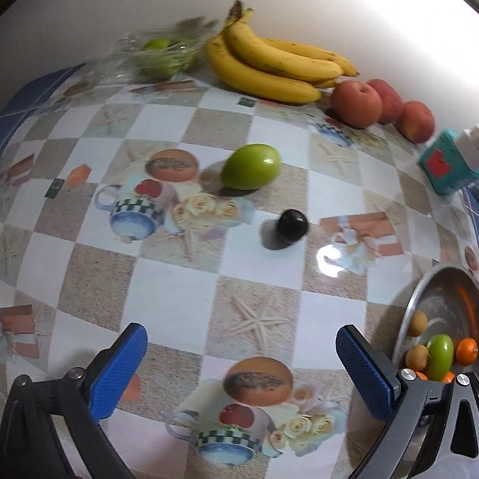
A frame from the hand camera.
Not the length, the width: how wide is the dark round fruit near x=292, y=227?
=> Edge to edge, the dark round fruit near x=292, y=227 spans 2.6 cm.
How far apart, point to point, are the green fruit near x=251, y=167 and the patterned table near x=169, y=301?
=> The vector from the green fruit near x=251, y=167 to the patterned table has a length of 12.2 cm.
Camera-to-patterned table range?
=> As far as I can tell, the patterned table is 16.3 cm from the camera.
